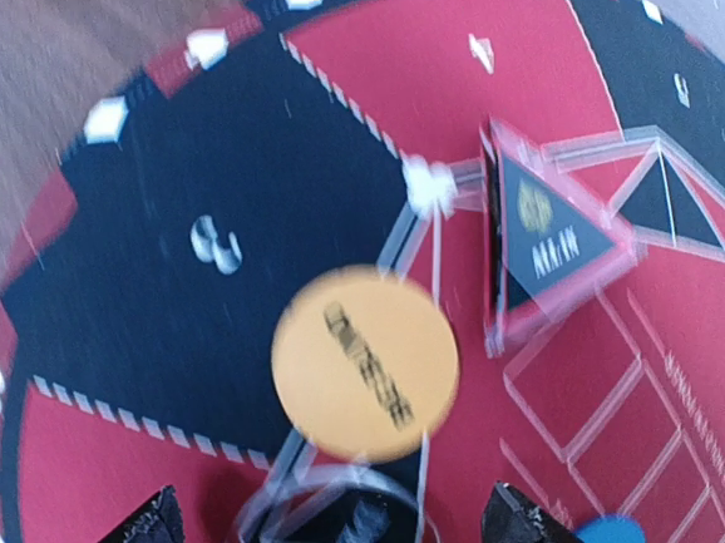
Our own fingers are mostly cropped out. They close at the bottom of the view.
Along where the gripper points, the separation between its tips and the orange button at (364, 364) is 0.029 m.
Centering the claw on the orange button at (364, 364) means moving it 0.007 m right and 0.026 m up.
